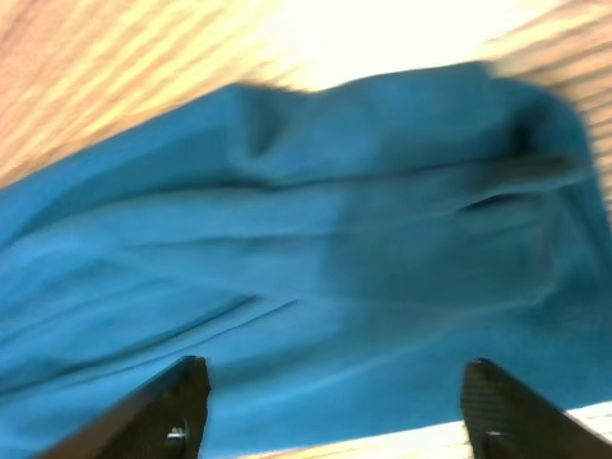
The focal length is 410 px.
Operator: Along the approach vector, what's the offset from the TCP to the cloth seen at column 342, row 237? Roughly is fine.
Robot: 9 centimetres
